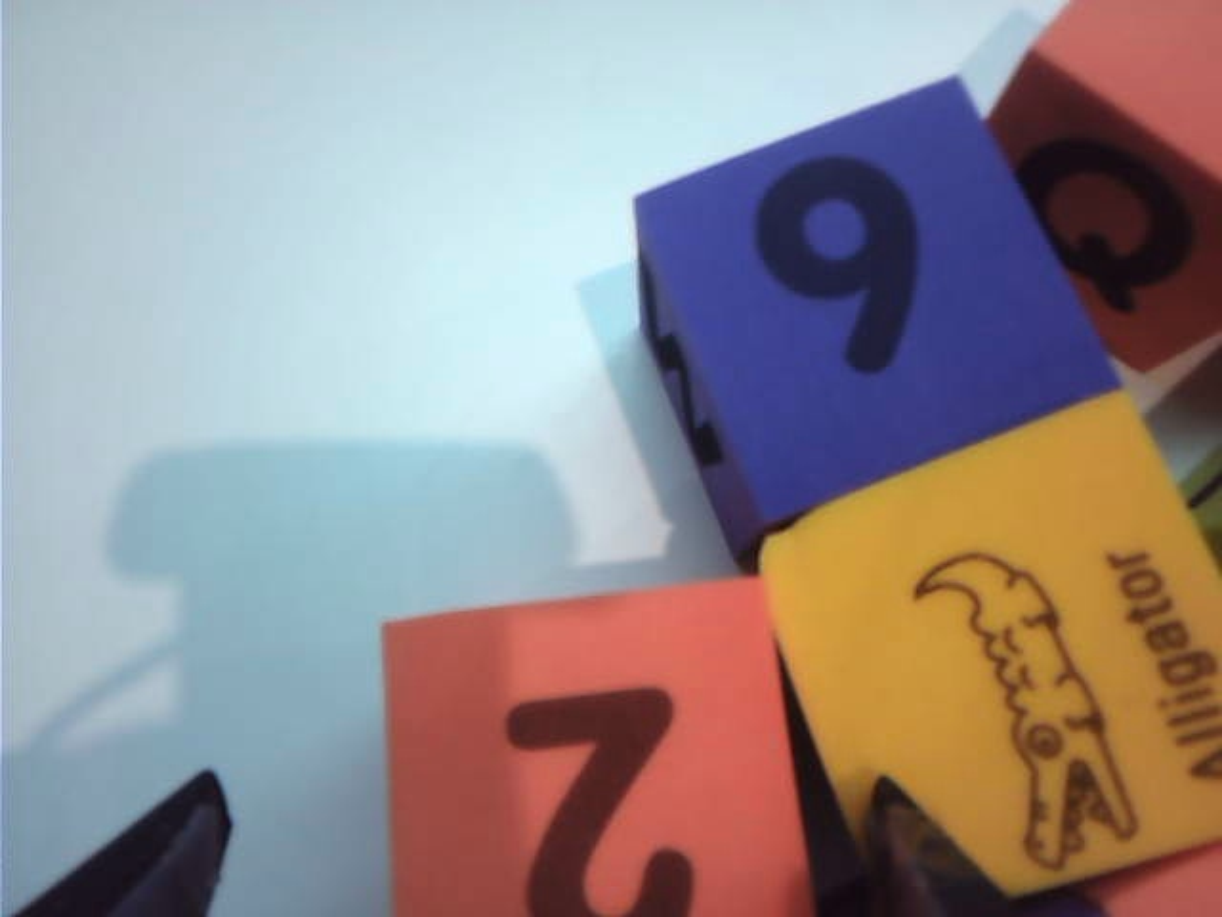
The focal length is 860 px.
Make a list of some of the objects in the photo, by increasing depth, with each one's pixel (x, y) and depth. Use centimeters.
- red block: [629, 753], 10.6 cm
- yellow block: [1020, 629], 10.7 cm
- blue block: [837, 308], 11.7 cm
- red block: [1110, 127], 12.4 cm

